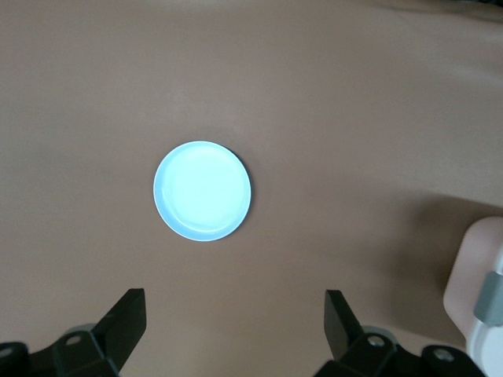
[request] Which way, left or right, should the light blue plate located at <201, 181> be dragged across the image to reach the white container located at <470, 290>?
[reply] Right.
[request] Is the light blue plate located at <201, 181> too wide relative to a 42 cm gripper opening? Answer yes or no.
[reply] No.
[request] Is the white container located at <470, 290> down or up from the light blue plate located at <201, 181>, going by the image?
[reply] Down.
